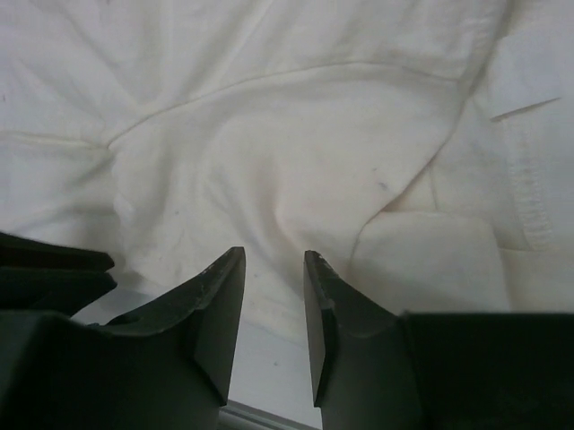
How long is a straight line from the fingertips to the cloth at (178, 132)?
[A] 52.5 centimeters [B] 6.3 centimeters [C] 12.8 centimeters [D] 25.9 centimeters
[C]
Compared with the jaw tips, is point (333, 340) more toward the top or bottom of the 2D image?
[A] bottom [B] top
[A]
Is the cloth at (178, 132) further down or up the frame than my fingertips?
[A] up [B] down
[A]
